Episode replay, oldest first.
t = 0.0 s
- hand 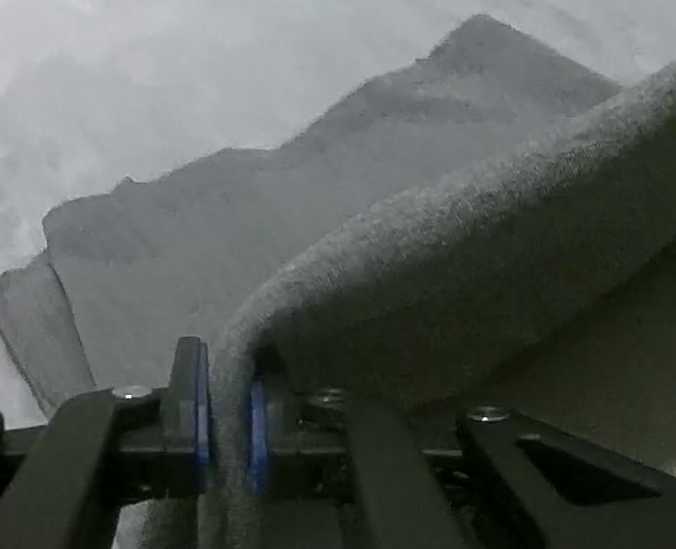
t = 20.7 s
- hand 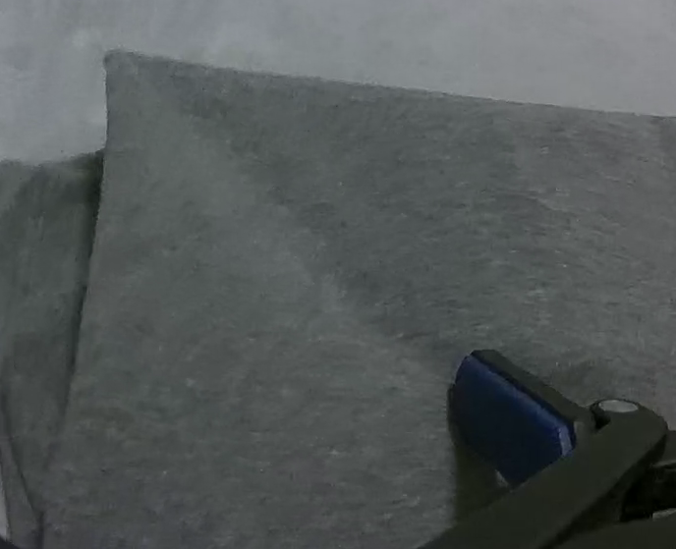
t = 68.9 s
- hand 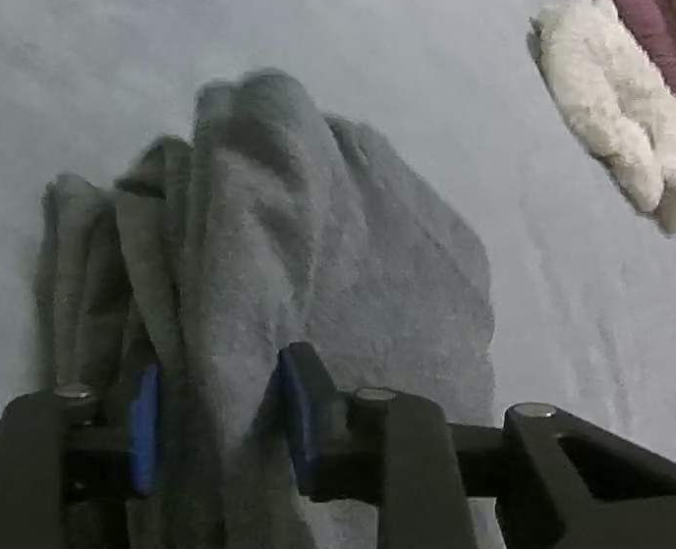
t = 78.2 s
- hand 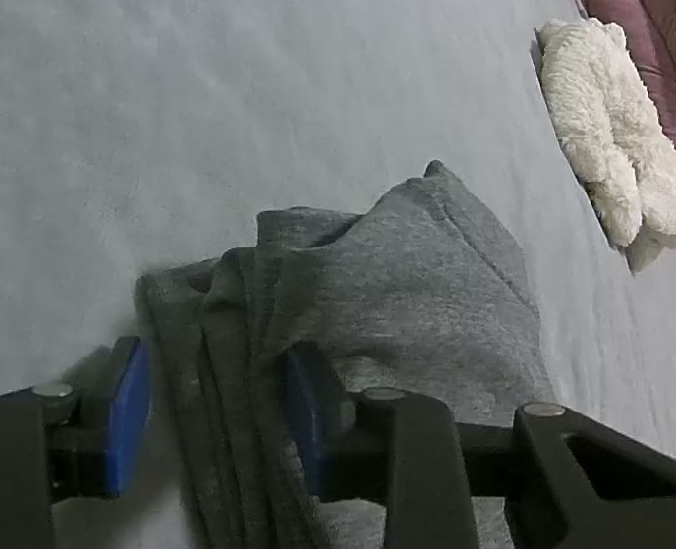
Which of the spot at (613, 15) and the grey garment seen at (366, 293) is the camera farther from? the spot at (613, 15)
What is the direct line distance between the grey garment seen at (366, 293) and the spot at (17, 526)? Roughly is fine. approximately 0.10m
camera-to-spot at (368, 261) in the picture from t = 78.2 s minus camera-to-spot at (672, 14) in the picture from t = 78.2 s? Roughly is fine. approximately -1.27m
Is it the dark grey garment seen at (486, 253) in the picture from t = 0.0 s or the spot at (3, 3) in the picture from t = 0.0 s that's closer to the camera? the dark grey garment seen at (486, 253) in the picture from t = 0.0 s
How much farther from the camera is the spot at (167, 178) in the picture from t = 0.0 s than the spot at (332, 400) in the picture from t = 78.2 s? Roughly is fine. 0.24m
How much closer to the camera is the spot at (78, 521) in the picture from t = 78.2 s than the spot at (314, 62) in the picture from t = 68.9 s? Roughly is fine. 0.23m
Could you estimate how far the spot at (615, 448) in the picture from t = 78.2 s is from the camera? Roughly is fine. approximately 0.08m
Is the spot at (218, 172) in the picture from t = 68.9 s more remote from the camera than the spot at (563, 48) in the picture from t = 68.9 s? no
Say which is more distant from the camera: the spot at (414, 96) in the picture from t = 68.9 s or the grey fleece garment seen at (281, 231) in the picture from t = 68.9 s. the spot at (414, 96) in the picture from t = 68.9 s
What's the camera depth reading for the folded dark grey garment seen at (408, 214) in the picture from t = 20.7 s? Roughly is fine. approximately 0.17m
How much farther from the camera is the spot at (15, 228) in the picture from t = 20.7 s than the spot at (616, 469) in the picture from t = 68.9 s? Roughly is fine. 0.08m
